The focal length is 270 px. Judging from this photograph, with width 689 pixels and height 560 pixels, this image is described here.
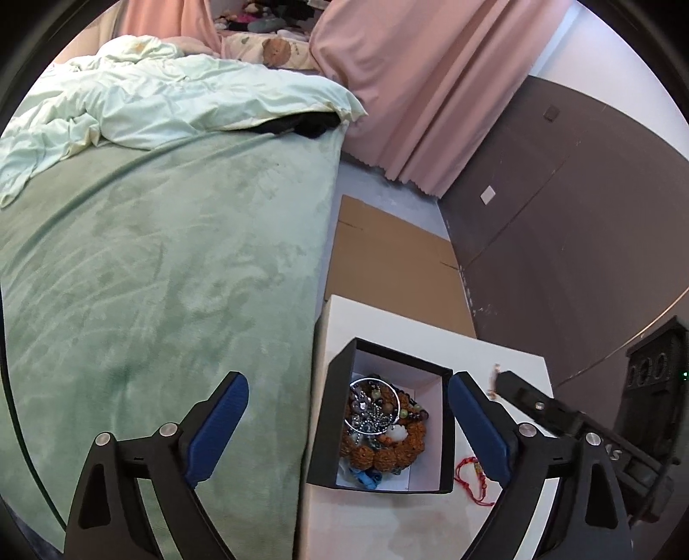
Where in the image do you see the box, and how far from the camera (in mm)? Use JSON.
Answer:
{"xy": [447, 431], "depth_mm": 193}

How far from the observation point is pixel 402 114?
118.3 cm

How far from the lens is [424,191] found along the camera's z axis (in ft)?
5.148

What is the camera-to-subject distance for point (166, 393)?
0.169m

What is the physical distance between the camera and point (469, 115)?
3.631 feet

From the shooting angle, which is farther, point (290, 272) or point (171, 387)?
point (290, 272)

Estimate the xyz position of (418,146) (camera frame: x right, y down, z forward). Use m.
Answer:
(0.412, -0.883, 1.309)

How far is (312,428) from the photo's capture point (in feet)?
0.700

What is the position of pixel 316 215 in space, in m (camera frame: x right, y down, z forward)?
(-0.045, -0.126, 0.385)

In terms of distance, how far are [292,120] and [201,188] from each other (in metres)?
0.305

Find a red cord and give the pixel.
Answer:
[474,478]

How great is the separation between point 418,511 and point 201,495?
0.634 ft

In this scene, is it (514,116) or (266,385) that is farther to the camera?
(514,116)

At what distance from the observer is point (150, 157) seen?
0.304 m

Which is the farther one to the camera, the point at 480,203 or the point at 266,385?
the point at 480,203

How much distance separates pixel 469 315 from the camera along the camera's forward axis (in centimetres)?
111.4

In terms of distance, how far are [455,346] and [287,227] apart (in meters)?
0.275

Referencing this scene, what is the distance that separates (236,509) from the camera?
0.463ft

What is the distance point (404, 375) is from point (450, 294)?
99.9cm
